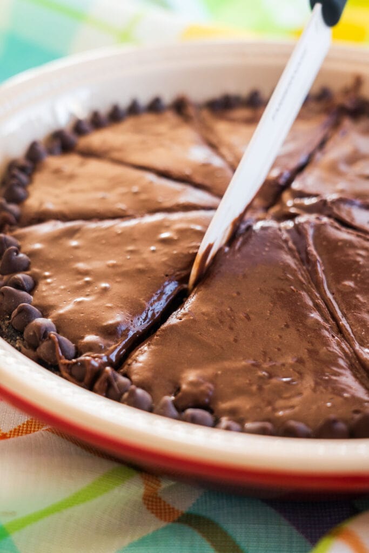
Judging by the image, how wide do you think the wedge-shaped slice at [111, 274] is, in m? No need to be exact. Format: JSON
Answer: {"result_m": 0.08}
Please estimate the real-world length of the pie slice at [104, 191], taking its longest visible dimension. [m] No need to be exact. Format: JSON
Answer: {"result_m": 0.10}
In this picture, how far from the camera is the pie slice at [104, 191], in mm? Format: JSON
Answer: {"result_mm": 509}
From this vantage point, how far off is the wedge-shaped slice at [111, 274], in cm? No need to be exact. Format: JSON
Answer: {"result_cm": 44}
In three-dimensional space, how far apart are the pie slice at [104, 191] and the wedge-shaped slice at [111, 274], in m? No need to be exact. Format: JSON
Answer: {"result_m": 0.08}
